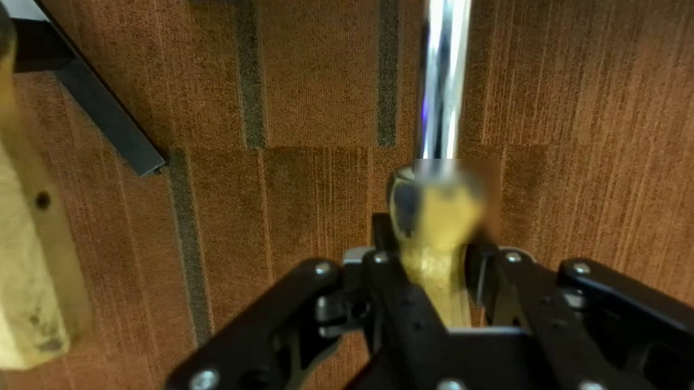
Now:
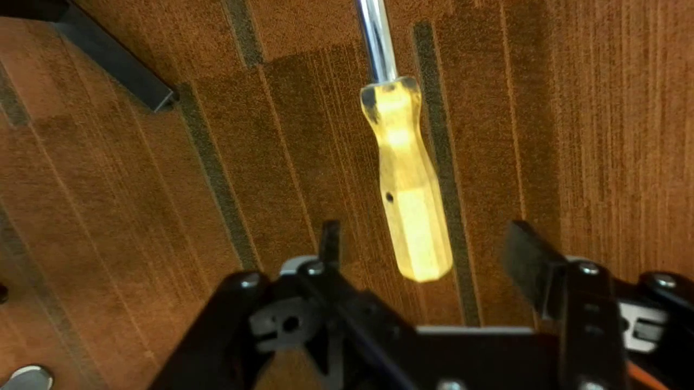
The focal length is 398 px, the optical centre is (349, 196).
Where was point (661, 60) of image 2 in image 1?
[633, 226]
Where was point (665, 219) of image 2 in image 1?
hidden
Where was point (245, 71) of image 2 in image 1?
[244, 151]
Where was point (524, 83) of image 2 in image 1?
[509, 219]
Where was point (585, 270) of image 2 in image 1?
on the gripper
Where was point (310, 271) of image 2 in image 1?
on the gripper
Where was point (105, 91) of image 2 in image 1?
[92, 138]
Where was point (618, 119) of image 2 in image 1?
hidden
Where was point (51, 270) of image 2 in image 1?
out of view
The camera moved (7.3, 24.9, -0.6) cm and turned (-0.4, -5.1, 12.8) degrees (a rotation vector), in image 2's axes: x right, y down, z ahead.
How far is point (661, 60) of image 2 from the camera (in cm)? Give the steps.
Same point in image 1: (633, 226)
Lens distortion: small
Corrected for the turn = (633, 226) rotated by (0.4, 5.1, -12.8) degrees = (689, 153)
Parallax in y = 153 − 60 = 93 px
Pixels from centre = 153 − 196 = -43 px
Depth = (focal length × move down − pixels from centre × move ahead) / parallax = (398 × 24.9 − (-43) × (-0.6)) / 93 = (9910.2 − 25.8) / 93 = 9884.4 / 93 = 106.3 cm
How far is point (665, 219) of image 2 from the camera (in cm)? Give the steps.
Same point in image 1: hidden, so can't triangulate
Depth by eye ≈ 124.1 cm
